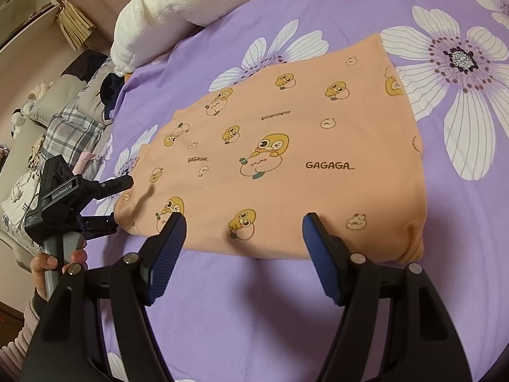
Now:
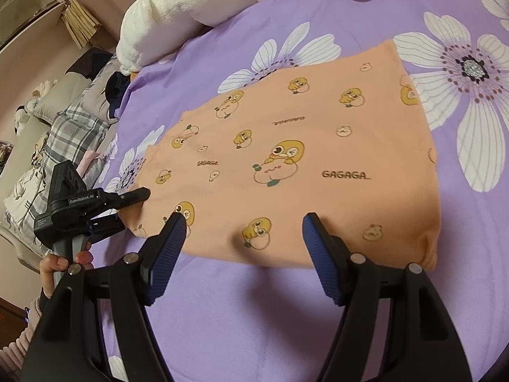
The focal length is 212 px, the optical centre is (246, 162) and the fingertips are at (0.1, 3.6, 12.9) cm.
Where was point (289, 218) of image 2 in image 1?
[274, 209]
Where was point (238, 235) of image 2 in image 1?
[225, 227]
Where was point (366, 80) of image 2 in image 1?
[351, 73]
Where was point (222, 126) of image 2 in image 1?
[212, 123]
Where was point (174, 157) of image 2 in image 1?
[166, 155]
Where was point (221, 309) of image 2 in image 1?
[215, 304]
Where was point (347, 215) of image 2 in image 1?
[331, 205]
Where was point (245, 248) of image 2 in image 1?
[232, 240]
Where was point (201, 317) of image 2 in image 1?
[195, 312]
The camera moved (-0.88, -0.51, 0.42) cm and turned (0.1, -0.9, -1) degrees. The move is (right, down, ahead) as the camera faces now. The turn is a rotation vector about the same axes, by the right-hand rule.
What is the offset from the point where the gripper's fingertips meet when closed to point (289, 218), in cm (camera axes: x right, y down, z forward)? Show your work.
In image 1: (274, 209)
Lens distortion: too large to triangulate
Depth ≈ 13.8 cm
Right of the camera ≈ 3.0 cm
Down from the camera ≈ 3.8 cm
Offset = (right, down, depth) − fingertips = (3.0, 3.8, 13.8) − (0.1, 3.6, 12.9) = (2.9, 0.2, 0.9) cm
Between the fingers? maybe
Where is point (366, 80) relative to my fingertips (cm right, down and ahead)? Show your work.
In image 1: (351, 73)
Lens distortion: too large to triangulate
Depth ≈ 17.5 cm
Right of the camera ≈ 12.0 cm
Down from the camera ≈ -8.2 cm
Offset = (right, down, depth) − fingertips = (12.0, -8.2, 17.5) − (0.1, 3.6, 12.9) = (11.9, -11.8, 4.6) cm
Between the fingers? no
